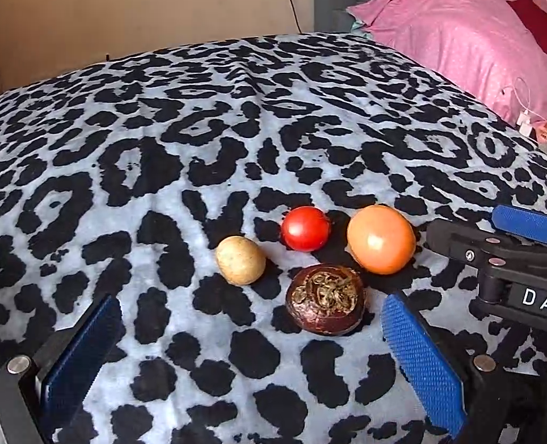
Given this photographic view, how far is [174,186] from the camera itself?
23.0 centimetres

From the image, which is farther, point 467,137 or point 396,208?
point 467,137

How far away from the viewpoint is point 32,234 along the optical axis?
0.624ft

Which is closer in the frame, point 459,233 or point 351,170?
point 459,233

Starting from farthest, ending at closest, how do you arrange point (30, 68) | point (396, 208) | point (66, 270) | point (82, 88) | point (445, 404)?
1. point (30, 68)
2. point (82, 88)
3. point (396, 208)
4. point (66, 270)
5. point (445, 404)

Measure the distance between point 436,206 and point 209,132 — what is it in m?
0.196

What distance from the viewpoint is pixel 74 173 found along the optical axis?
22.8cm

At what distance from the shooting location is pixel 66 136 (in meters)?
0.267

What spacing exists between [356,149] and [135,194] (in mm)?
183

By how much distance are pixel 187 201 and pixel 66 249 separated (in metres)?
0.091

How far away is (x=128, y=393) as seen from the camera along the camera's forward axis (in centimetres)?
13.3

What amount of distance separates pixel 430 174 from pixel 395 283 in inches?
4.63

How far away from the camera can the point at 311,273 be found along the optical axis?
6.56 inches

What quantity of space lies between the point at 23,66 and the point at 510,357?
1821mm

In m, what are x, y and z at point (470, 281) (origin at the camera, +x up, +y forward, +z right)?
(-0.040, 0.185, 0.130)

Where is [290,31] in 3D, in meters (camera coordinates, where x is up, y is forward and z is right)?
(1.021, 1.545, 0.107)

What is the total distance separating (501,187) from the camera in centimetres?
25.0

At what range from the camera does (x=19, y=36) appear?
987 millimetres

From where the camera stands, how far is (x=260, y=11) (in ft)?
4.673

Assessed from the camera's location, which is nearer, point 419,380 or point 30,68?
point 419,380

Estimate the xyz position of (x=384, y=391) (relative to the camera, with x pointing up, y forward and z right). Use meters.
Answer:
(-0.085, 0.142, 0.056)

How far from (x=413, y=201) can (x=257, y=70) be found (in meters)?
0.262

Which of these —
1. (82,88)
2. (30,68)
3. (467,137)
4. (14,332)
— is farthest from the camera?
(30,68)
